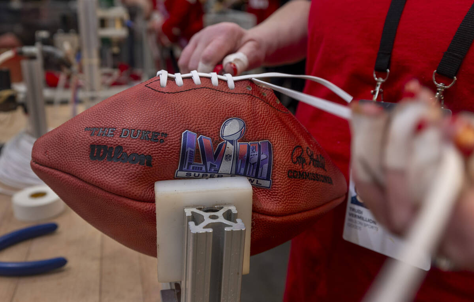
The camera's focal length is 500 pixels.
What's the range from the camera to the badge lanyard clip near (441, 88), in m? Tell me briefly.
I'd say 0.465 m.
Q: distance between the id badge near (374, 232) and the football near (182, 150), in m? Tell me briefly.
About 0.226 m apart.
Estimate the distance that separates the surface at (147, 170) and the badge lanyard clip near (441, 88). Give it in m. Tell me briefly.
~0.280 m
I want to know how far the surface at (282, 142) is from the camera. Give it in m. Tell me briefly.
Looks like 0.454 m.
